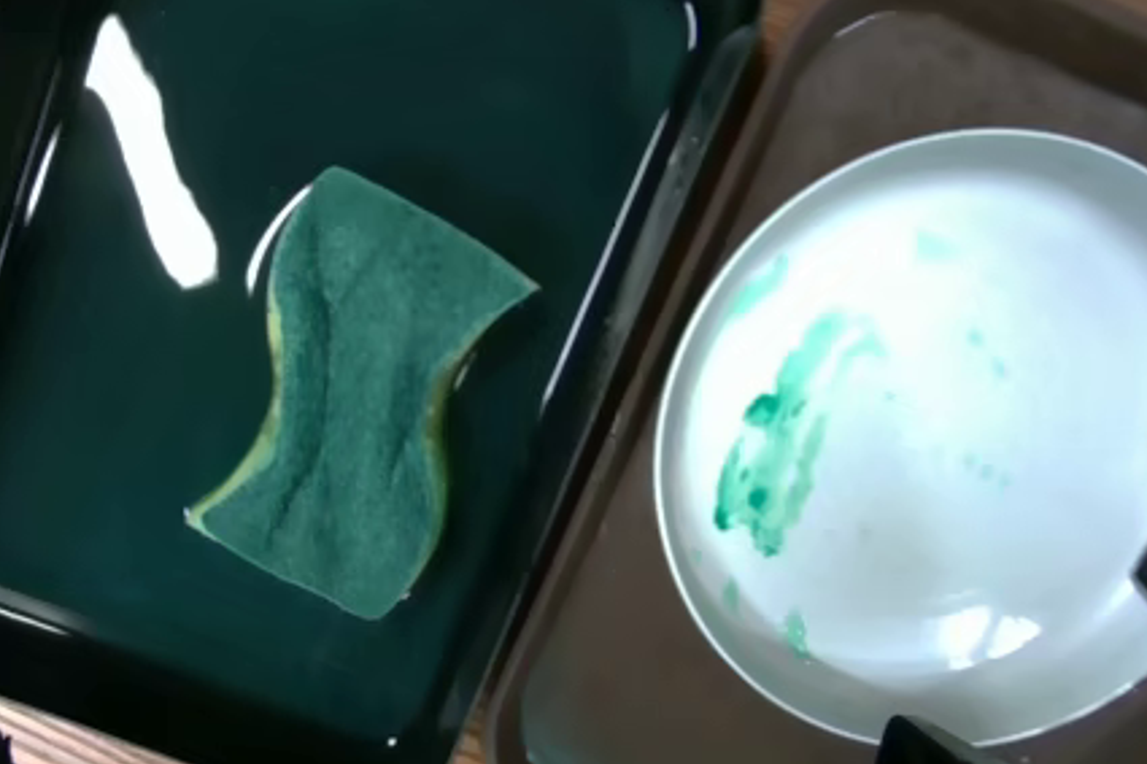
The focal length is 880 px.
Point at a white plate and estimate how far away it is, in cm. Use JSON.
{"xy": [972, 384], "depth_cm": 27.7}
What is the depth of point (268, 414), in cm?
25.7
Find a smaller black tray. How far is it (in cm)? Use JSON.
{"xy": [506, 87], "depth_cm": 26.1}
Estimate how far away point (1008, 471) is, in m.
0.281
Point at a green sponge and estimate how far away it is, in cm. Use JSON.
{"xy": [392, 290], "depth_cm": 24.2}
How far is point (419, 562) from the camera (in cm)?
26.0
